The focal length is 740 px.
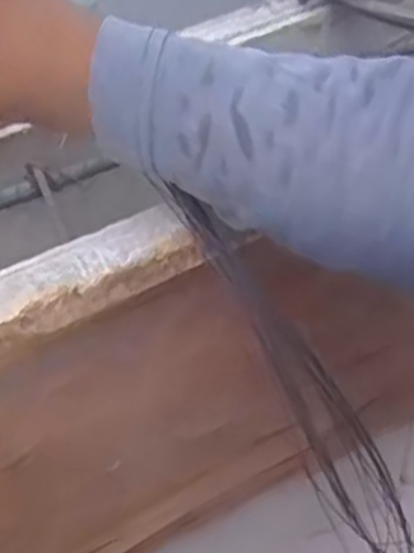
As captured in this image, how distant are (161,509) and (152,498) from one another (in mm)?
15

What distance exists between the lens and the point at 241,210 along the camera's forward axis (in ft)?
1.091

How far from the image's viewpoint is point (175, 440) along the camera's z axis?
1.607ft

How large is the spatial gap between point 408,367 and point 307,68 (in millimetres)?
303

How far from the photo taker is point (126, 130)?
32.7cm

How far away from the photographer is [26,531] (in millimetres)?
467

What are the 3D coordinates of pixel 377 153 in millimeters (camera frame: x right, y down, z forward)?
(69, -49, 303)

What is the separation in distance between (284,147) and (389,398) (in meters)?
0.333

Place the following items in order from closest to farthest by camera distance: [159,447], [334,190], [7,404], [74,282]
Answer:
[334,190]
[74,282]
[7,404]
[159,447]

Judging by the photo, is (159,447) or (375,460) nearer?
(375,460)

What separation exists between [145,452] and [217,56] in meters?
0.266

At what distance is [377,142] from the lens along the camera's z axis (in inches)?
11.96

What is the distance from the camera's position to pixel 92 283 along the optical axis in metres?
0.344

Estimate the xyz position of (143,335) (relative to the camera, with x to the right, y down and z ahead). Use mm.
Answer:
(-34, 33, 409)

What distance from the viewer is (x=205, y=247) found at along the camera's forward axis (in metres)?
0.352

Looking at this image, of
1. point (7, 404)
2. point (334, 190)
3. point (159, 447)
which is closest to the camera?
point (334, 190)

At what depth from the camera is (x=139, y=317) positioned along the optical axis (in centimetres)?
39.6

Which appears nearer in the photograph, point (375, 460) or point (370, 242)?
point (370, 242)

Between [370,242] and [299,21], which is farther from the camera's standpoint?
[299,21]

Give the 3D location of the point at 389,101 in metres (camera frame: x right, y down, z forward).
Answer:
(0.074, -0.070, 0.306)

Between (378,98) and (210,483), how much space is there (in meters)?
0.321

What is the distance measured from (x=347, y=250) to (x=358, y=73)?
7.2cm

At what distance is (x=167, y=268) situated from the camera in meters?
0.354
